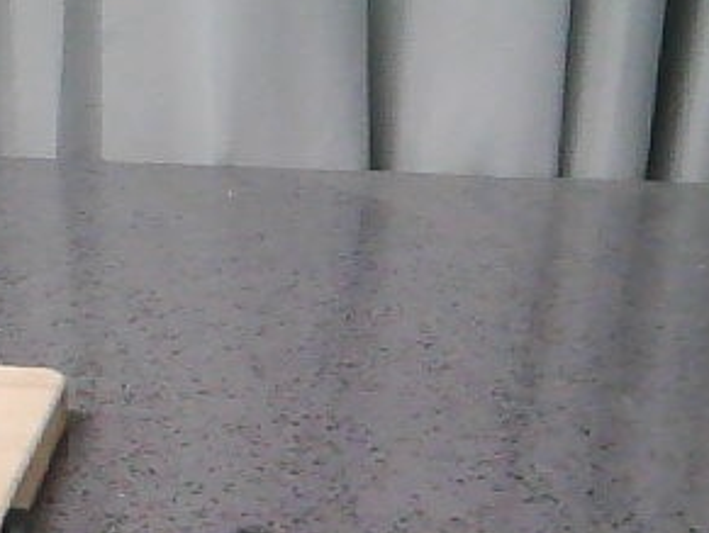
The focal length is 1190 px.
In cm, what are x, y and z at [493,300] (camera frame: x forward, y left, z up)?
(50.9, -5.8, -1.4)

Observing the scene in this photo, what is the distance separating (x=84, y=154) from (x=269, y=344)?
1.068ft

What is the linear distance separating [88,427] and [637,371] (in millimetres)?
201

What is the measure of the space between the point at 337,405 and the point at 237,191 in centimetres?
27.3

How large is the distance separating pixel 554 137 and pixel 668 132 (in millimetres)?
72

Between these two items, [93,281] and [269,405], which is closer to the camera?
[269,405]

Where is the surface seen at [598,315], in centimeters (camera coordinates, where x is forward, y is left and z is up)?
(50.0, -9.9, -2.0)

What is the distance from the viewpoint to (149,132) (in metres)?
0.723

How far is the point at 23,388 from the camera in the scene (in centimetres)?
35.7

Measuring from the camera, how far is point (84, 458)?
0.355 meters

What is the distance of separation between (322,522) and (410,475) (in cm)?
3.9

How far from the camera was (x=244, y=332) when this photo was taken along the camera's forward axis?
45.9 cm

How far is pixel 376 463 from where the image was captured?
0.365 metres

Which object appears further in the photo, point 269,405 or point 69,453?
point 269,405

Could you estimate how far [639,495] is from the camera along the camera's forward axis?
35.9cm

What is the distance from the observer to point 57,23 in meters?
0.701

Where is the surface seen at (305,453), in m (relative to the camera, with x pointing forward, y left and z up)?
(0.367, 0.015, -0.058)

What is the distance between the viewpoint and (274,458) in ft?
1.188

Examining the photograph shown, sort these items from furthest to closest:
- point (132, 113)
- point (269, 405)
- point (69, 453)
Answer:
point (132, 113)
point (269, 405)
point (69, 453)

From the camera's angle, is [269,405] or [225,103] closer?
[269,405]

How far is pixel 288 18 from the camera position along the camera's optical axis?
68.2cm

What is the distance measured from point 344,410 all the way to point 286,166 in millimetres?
330

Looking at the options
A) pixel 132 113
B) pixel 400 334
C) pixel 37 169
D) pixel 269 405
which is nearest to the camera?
pixel 269 405
